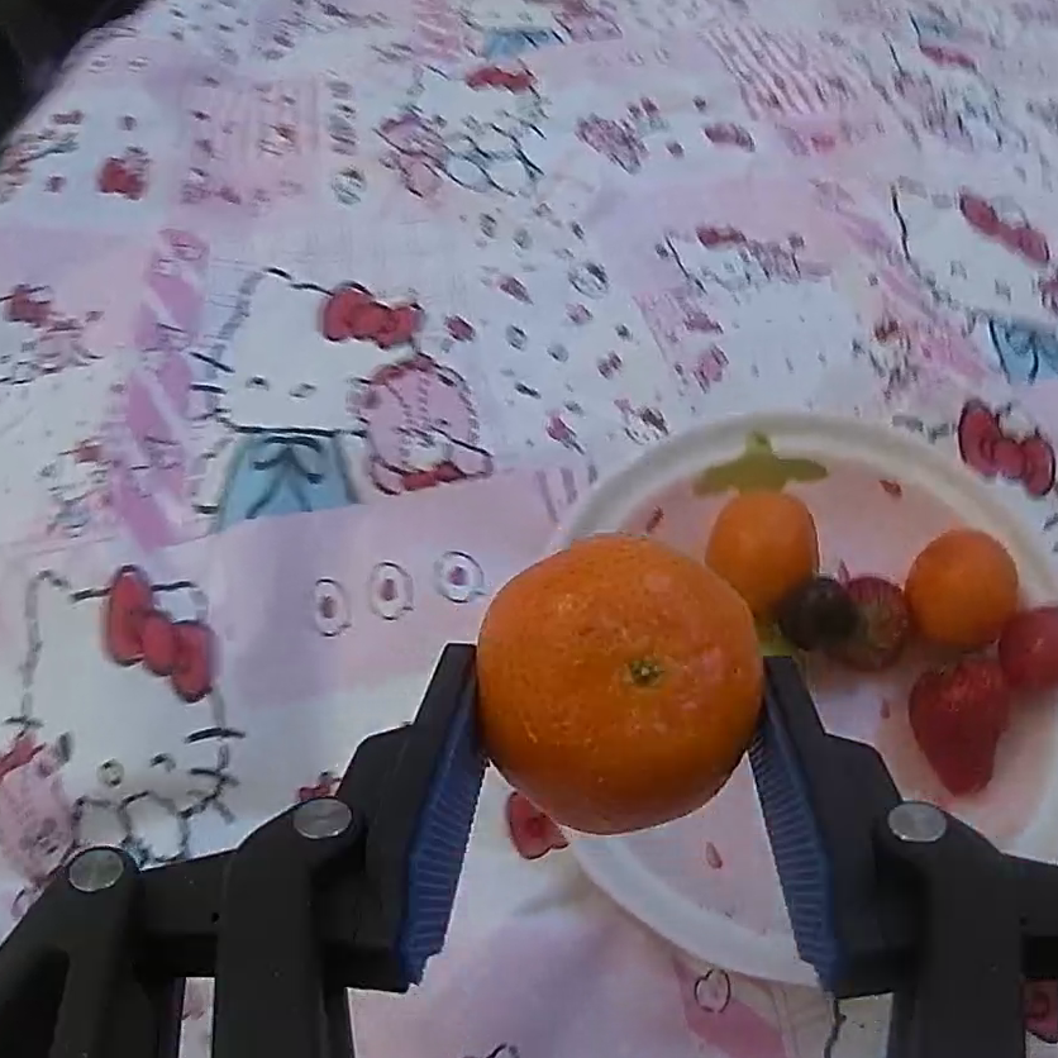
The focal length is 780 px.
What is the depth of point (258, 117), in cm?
36.6
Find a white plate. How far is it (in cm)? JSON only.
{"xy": [1053, 809], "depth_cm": 20.9}
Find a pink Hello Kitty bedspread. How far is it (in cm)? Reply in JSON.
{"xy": [309, 422], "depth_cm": 26.1}
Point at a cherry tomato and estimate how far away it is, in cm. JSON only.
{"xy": [1043, 648], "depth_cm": 22.5}
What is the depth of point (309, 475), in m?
0.25
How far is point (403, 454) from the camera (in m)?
0.26
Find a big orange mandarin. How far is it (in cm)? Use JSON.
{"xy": [618, 680], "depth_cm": 9.5}
